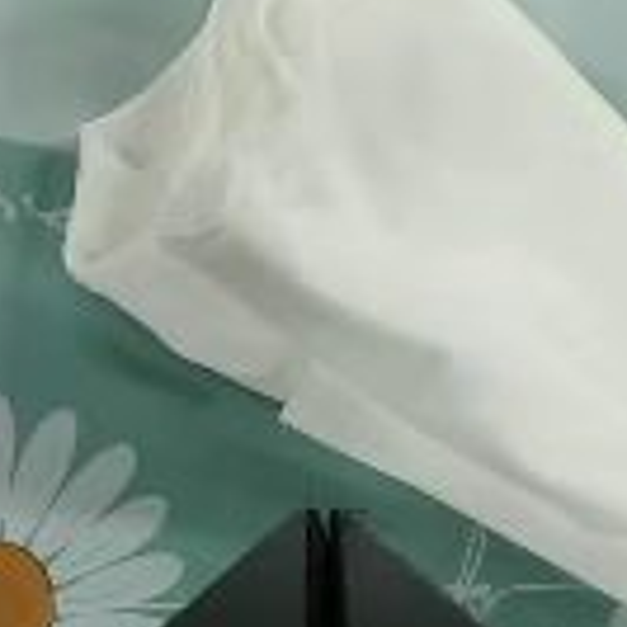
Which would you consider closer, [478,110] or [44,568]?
[44,568]

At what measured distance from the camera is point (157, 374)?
34.3 centimetres

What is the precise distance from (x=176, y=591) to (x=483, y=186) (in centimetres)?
19.1

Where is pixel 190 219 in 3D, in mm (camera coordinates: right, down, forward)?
(-38, -29, 356)

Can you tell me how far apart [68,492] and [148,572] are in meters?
0.04

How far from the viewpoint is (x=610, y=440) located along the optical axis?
0.44m

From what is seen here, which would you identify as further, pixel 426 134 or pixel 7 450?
pixel 426 134

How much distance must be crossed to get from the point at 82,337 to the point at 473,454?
15.2 centimetres

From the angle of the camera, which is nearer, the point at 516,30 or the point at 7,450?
the point at 7,450

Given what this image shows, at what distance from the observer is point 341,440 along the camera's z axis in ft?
1.25

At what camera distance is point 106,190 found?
340 mm

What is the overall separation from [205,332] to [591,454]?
169mm

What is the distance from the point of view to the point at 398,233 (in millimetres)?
401

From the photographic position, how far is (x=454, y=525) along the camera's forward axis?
404 millimetres

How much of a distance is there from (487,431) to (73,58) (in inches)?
7.44

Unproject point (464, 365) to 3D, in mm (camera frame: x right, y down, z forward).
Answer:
(53, 18, 399)

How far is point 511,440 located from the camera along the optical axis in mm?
410

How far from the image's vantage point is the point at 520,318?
42.3 cm

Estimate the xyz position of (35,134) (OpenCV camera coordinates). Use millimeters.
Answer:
(-80, -51, 330)

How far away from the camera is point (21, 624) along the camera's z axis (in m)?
0.31

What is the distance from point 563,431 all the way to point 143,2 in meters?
0.21
